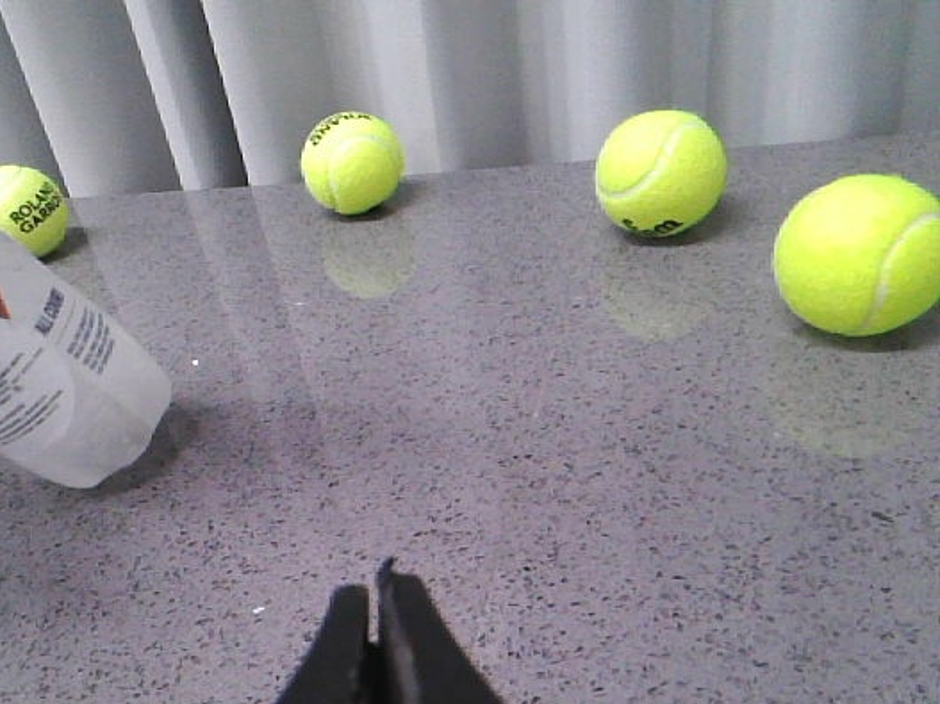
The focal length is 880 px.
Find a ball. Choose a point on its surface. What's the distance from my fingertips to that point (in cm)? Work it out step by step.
Where the fingertips would meet: pixel (386, 647), depth ≈ 11.7 cm
Ball: pixel (858, 241), depth ≈ 35.0 cm
Ahead = object depth - fingertip depth = 35.0 - 11.7 = 23.3 cm
Right of the fingertips ≈ 19.2 cm
Down from the fingertips ≈ -9.7 cm
Distance = √(ahead² + right² + down²) = √(23.3² + 19.2² + (-9.7)²) = 31.7 cm
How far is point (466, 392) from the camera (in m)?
0.40
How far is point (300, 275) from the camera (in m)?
0.54
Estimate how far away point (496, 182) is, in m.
0.61
